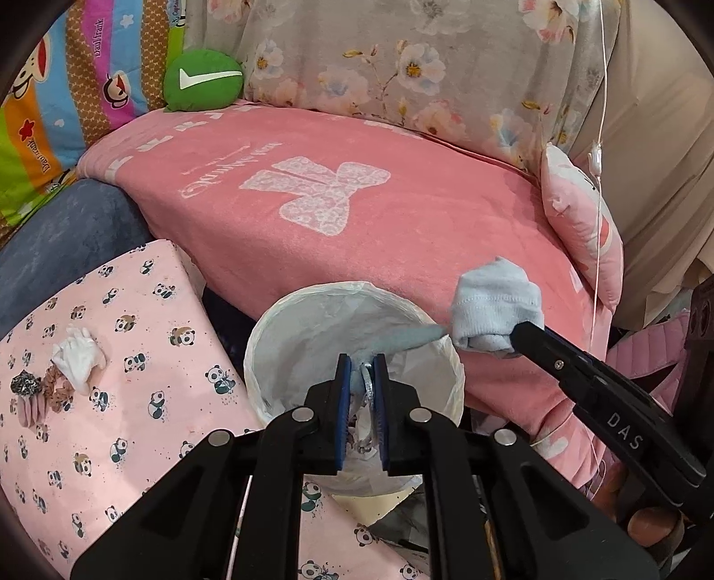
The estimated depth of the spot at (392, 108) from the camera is 75.9 centimetres.
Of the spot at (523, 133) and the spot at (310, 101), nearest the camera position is the spot at (523, 133).
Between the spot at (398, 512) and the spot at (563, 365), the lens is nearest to the spot at (563, 365).
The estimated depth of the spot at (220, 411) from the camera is 23.5 centimetres.
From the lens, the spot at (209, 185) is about 41.3 centimetres away.
